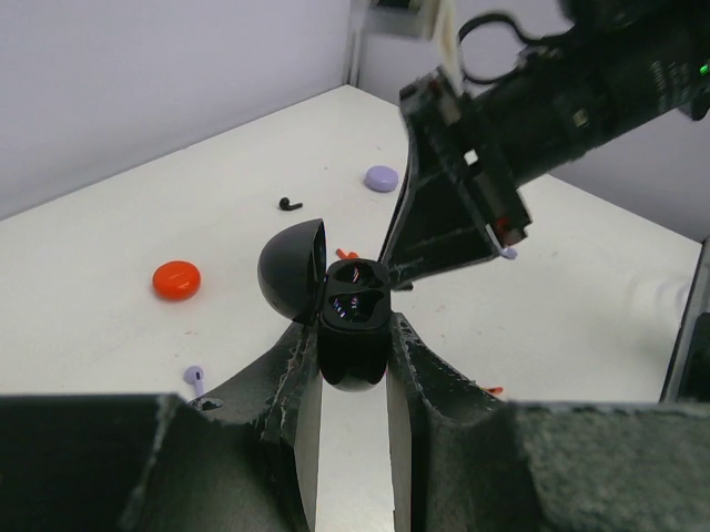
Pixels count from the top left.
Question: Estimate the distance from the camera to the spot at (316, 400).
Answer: 11.8 centimetres

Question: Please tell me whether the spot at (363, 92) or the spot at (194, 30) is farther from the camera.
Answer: The spot at (363, 92)

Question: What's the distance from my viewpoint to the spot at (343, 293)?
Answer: 13.1 centimetres

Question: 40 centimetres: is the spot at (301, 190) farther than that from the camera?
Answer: Yes

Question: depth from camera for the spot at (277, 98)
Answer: 80.7 centimetres

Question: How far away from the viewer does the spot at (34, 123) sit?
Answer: 51.2 centimetres

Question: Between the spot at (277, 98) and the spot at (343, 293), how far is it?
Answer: 76.4 centimetres

